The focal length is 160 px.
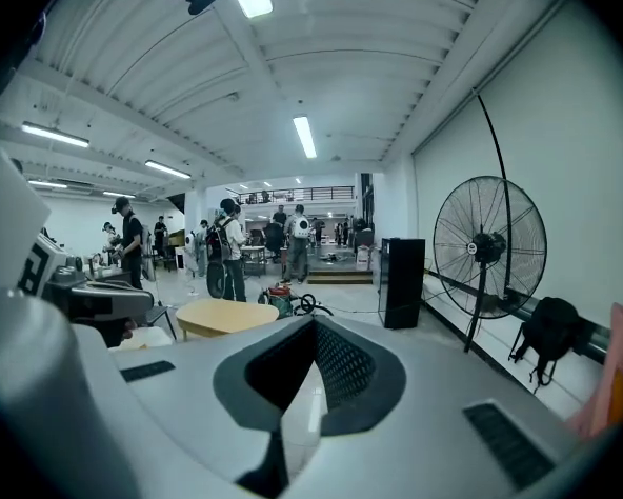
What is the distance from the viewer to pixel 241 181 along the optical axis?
13.493 ft

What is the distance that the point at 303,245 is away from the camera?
11.272 feet

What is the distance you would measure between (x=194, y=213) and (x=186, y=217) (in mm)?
374

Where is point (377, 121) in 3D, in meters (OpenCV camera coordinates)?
(1.054, -2.054, 2.000)

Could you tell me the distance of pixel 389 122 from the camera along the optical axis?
1.988m

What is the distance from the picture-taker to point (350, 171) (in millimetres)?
3665

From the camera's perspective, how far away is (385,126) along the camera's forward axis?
211.4cm

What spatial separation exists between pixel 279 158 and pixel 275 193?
1846 millimetres

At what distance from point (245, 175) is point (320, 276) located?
11.160 ft

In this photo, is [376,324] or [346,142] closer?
[376,324]

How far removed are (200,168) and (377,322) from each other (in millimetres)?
5124

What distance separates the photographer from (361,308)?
89.72 inches

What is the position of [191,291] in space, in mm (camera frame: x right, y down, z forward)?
(-2611, 931, 2984)

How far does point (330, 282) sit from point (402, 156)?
2987 millimetres

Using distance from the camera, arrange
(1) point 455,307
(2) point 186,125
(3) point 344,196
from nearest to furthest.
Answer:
(1) point 455,307 < (2) point 186,125 < (3) point 344,196

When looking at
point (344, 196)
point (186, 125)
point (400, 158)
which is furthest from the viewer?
point (344, 196)

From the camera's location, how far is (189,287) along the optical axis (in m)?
3.137

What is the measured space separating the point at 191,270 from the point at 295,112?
15.874ft

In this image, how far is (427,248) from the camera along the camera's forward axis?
2282 millimetres

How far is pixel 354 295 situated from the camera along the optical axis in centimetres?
279.0

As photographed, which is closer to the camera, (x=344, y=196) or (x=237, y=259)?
(x=237, y=259)

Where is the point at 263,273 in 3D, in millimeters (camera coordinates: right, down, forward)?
(-1311, 655, 4280)
